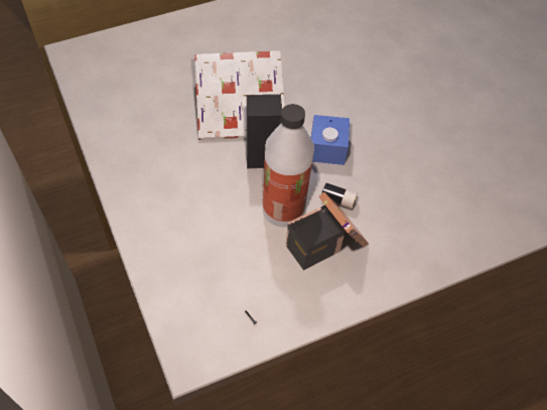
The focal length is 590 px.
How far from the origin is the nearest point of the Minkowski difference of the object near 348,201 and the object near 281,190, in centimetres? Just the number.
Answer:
2.6
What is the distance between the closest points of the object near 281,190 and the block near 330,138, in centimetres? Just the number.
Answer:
7.2
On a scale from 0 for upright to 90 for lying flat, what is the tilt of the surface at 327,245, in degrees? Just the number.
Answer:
1
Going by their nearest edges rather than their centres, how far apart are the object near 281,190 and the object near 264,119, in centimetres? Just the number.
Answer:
4.9
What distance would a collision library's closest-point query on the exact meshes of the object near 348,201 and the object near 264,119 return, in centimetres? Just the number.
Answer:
8.4
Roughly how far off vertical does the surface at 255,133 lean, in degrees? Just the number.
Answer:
0
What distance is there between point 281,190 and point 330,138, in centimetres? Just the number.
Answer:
15.9
